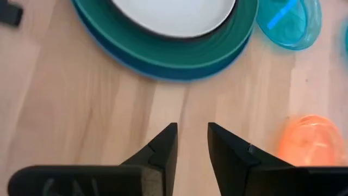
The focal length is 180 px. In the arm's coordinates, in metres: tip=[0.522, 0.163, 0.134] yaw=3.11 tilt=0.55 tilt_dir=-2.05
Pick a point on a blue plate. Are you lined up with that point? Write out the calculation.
Blue plate: at (162, 69)
Spot straight below the gripper: (158, 124)
Gap right in the picture ≈ 0.001 m
Gap up in the picture ≈ 0.068 m
Picture right, in the arm's axes = (cos(yaw), sin(yaw)) = (cos(3.11), sin(3.11)) = (-1.000, 0.032)
Picture up, in the arm's axes = (-sin(yaw), cos(yaw)) = (-0.032, -1.000)
Move = gap right * picture right + gap up * picture up = 0.001 * (-1.000, 0.032) + 0.068 * (-0.032, -1.000) = (-0.003, -0.068) m
New position = tip + move = (0.522, 0.163) + (-0.003, -0.068) = (0.519, 0.095) m
Distance to move = sqrt((-0.003)^2 + (-0.068)^2) = 0.068 m
Lined up (within 0.02 m)? 0.068 >= 0.02, so no
